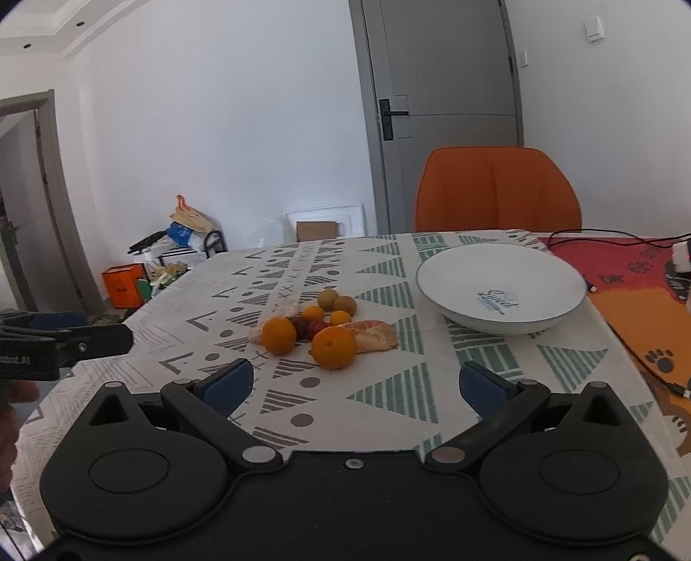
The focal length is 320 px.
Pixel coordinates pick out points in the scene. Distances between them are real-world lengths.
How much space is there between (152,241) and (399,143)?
66.57 inches

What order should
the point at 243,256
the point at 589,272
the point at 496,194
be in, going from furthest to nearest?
the point at 496,194 → the point at 243,256 → the point at 589,272

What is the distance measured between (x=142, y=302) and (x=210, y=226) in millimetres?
912

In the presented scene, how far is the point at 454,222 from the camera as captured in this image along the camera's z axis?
31.17 inches

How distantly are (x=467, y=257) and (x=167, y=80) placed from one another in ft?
7.180

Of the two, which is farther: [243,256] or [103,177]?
[103,177]

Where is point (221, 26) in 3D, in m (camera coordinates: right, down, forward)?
(-0.811, -1.571, 1.360)

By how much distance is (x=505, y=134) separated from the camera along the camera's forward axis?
151.0 centimetres

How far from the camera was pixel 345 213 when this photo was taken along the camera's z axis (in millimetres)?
1812

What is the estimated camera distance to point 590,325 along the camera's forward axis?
0.279m

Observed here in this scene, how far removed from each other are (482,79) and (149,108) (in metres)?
2.098

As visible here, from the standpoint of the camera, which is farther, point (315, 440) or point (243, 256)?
point (243, 256)

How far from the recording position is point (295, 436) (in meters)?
0.230

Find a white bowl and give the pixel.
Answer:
(467,275)

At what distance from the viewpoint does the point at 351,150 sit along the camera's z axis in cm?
166.9

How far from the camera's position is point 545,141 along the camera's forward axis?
4.056 feet

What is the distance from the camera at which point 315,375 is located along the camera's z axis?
29.7cm

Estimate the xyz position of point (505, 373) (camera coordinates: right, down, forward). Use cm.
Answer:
(13.6, 8.0, 25.9)
